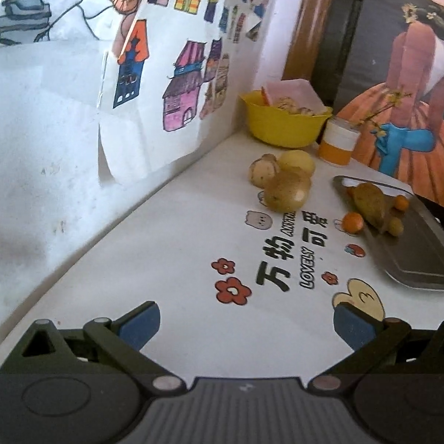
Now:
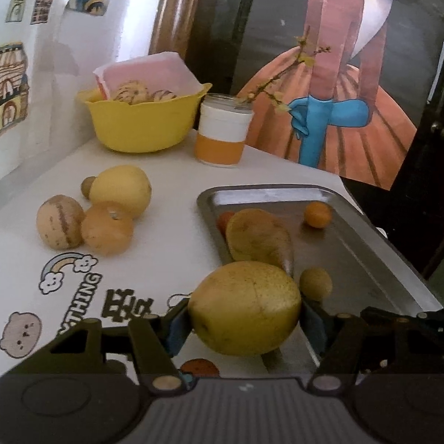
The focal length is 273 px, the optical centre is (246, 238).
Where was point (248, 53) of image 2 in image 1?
[346, 83]
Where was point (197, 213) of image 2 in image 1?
[333, 188]
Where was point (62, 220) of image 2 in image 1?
[274, 170]
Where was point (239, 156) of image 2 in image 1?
[348, 161]
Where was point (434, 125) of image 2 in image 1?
out of view
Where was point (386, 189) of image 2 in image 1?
[443, 206]
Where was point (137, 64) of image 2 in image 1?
[283, 84]
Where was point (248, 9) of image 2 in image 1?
[347, 47]
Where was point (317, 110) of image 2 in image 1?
[395, 135]
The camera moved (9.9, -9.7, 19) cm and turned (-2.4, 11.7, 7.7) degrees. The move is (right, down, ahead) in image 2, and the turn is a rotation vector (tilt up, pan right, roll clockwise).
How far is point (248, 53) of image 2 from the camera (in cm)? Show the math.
Same point in image 1: (346, 83)
Lens distortion: too large to triangulate
Depth by eye: about 59.5 cm
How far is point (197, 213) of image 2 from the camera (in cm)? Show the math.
Same point in image 1: (333, 188)
Lens distortion: too large to triangulate
Depth by eye: about 29.7 cm
